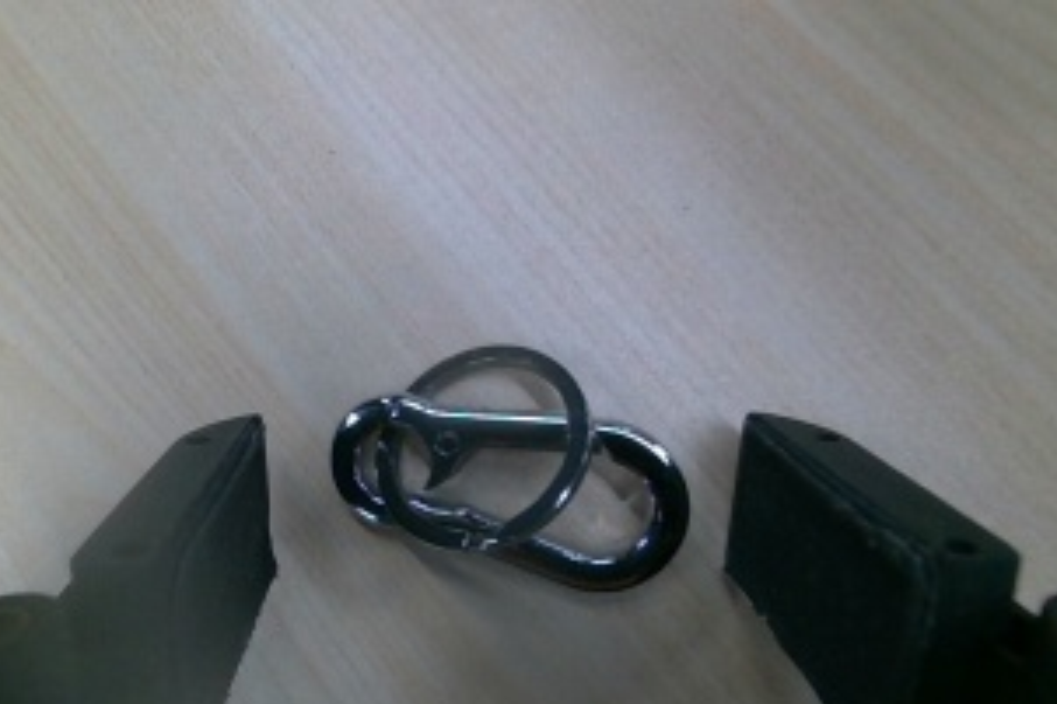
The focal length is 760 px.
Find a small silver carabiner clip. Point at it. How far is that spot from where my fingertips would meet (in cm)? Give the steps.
Where the fingertips would meet: at (493, 464), depth ≈ 11.2 cm
Small silver carabiner clip: at (456, 432), depth ≈ 10.6 cm
Forward = object depth - fingertip depth = 10.6 - 11.2 = -0.6 cm
Right of the fingertips ≈ -0.5 cm
Down from the fingertips ≈ -0.5 cm
Distance = √(forward² + right² + down²) = √((-0.6)² + (-0.5)² + (-0.5)²) = 0.9 cm
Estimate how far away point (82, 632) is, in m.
0.065
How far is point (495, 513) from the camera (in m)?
0.110
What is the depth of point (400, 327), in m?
0.115
